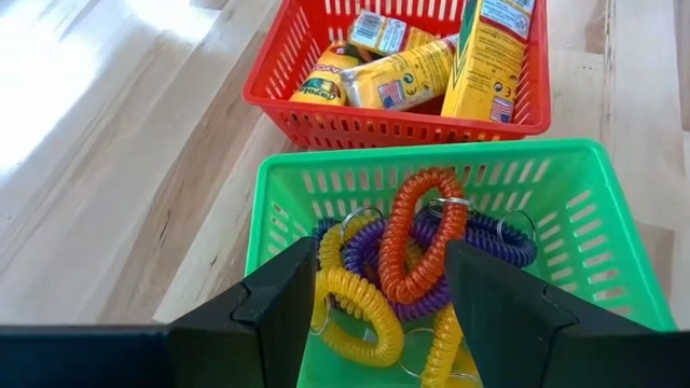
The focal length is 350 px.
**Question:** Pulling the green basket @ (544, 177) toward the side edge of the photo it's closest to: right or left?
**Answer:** right

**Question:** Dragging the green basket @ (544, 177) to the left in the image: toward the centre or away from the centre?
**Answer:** toward the centre

